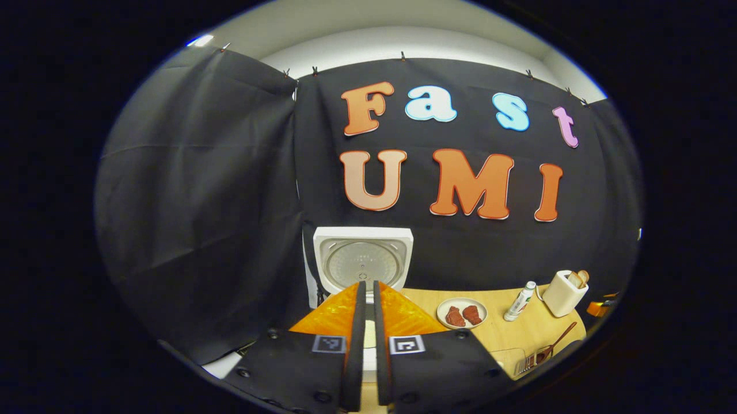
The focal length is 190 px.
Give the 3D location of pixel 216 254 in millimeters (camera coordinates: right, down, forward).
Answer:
(-560, 183, 498)

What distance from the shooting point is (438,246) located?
765mm

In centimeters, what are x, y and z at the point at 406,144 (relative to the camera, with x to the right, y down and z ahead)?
(16.6, -32.7, 73.7)

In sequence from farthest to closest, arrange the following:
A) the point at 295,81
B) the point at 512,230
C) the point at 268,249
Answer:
the point at 295,81 → the point at 268,249 → the point at 512,230

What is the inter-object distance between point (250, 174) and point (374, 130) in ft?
1.971

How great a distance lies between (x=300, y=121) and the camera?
0.903m

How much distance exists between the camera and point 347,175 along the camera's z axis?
0.877 meters

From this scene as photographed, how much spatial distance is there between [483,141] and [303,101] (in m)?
1.006

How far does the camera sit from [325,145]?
909 millimetres

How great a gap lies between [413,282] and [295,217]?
730mm

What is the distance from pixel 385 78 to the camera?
0.716 m

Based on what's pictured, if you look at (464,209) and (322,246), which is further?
(464,209)

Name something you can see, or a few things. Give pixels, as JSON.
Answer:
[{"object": "raised lid", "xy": [363, 260]}, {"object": "spoon", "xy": [550, 348]}]

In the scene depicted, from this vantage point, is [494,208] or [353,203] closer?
[494,208]

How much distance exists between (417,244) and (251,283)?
790 millimetres

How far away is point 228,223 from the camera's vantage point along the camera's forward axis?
22.16 inches

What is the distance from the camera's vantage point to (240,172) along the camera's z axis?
0.609 metres

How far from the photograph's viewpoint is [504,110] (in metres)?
0.543
